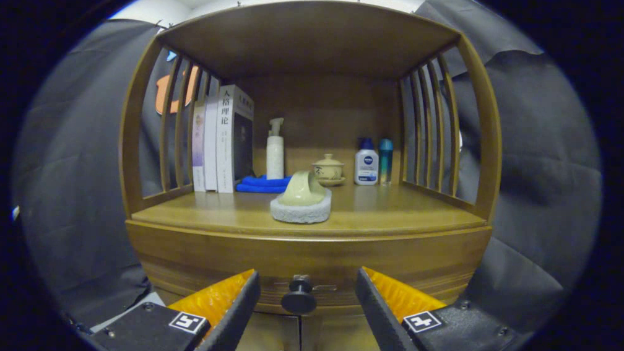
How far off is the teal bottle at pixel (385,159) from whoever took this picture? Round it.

Approx. 0.51 metres

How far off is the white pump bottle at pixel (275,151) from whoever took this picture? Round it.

Approx. 0.49 metres

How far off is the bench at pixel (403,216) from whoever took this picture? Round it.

Approx. 0.24 metres

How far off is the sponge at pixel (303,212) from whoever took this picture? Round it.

Approx. 0.22 metres

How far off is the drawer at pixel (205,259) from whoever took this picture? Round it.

Approx. 0.19 metres

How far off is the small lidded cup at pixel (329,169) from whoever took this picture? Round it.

Approx. 0.46 metres

